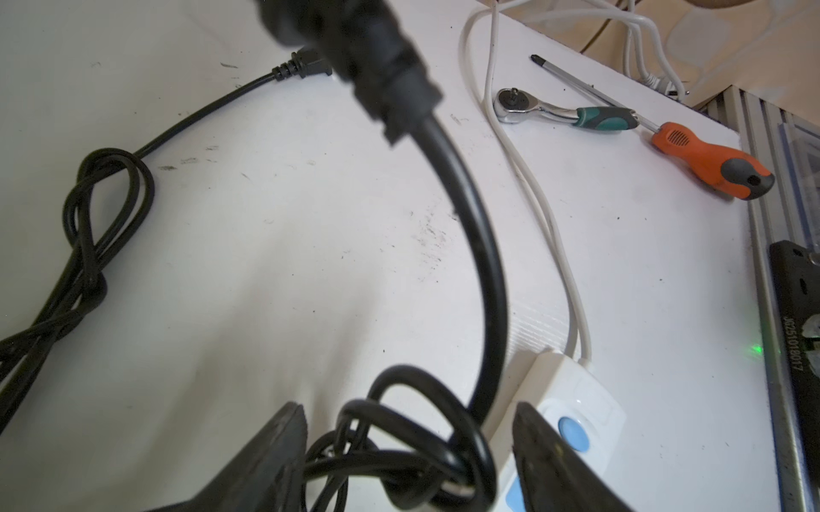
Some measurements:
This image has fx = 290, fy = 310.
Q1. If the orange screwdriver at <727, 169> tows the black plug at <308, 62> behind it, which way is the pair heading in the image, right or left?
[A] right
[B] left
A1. [A] right

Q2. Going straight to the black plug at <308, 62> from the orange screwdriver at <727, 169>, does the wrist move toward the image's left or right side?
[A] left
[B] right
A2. [A] left

